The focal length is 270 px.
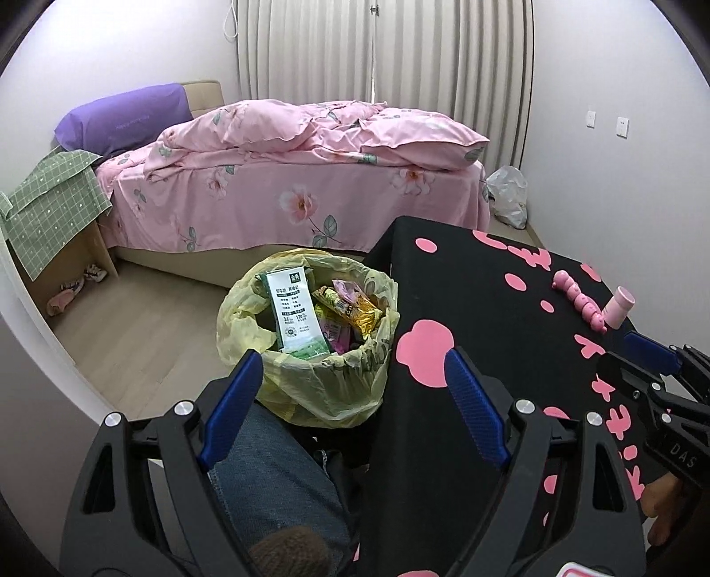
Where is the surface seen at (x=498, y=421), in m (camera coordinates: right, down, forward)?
(0.044, 0.041, 0.065)

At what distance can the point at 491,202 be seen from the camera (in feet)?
5.914

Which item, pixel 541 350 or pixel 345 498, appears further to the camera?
pixel 541 350

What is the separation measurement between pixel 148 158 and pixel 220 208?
468 millimetres

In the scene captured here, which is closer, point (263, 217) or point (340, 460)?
point (340, 460)

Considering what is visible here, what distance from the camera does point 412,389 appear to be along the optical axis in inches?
9.06

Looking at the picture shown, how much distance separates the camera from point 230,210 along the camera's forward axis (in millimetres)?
807

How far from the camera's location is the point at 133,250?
1.113 metres

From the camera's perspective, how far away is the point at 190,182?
0.780 m

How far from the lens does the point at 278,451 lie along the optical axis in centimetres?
23.0

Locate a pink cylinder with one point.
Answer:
(619, 311)

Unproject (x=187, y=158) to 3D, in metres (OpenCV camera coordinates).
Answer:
(-0.567, -0.433, 0.744)

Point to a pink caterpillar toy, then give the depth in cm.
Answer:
(581, 302), 33.6 cm

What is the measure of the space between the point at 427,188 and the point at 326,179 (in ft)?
0.855

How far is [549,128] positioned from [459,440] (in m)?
2.088

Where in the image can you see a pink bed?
(293, 178)

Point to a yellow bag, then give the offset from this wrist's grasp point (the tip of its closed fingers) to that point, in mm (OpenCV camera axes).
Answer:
(309, 390), offset (-44, 78, 140)

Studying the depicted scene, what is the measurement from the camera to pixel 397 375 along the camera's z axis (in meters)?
0.247

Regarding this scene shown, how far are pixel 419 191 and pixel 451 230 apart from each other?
0.176m

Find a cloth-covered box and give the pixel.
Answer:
(57,230)

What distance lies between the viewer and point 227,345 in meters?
0.303
